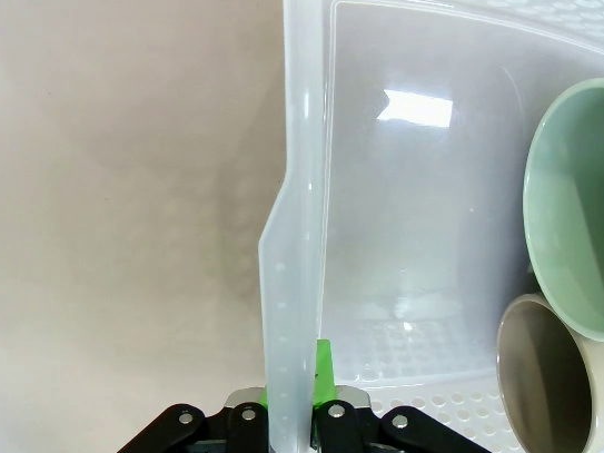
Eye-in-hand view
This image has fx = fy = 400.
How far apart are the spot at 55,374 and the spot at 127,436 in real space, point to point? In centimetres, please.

Roughly 7.4 cm.

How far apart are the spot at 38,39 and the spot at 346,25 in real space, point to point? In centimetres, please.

Roughly 11.9 cm.

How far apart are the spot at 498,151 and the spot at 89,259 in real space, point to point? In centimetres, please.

Roughly 18.8 cm.

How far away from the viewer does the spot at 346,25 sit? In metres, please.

About 0.129 m from the camera.

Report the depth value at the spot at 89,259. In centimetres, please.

Its depth is about 17.1 cm.

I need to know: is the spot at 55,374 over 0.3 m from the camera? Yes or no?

No.

